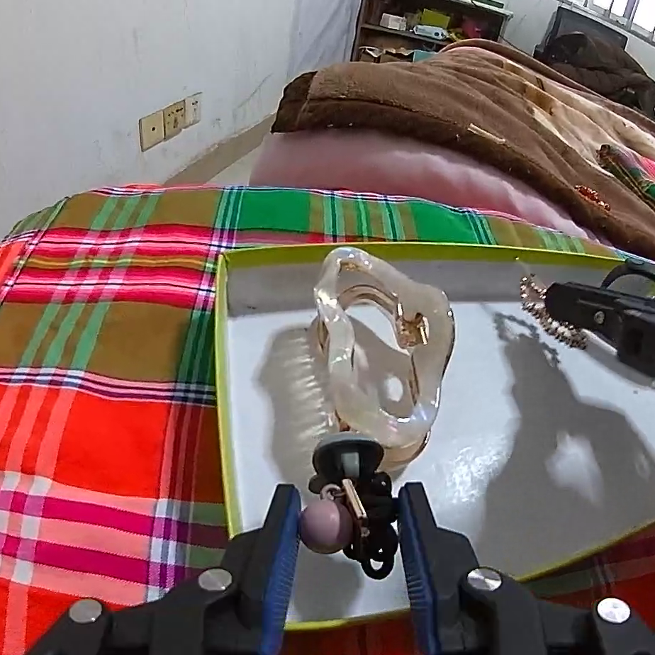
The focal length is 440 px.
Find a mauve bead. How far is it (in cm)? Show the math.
Position in the image: (321, 527)
Endpoints: (309, 502), (342, 548)
Apparent size = sqrt((342 - 309)^2 + (548 - 502)^2) = 57 px
Real size ≈ 1.5 cm
Distance = focal length * real size / apparent size = 440 * 1.5 / 57 = 11.6 cm
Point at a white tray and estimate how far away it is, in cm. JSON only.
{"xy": [495, 463], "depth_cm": 16.9}
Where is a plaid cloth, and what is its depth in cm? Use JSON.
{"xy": [69, 407], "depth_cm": 15.3}
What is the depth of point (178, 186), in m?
0.262
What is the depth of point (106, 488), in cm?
13.8
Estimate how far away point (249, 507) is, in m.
0.146
